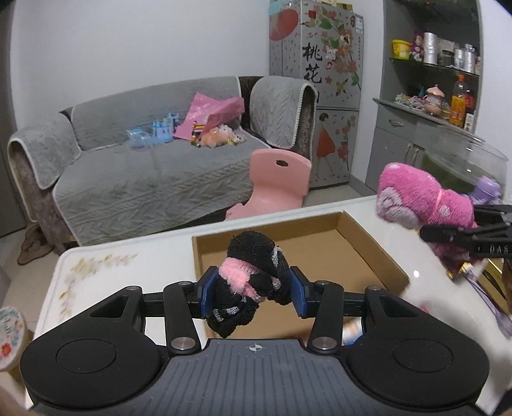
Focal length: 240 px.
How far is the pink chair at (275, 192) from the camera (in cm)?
104.0
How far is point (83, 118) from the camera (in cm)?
113.4
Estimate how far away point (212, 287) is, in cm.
12.0
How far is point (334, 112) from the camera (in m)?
1.330
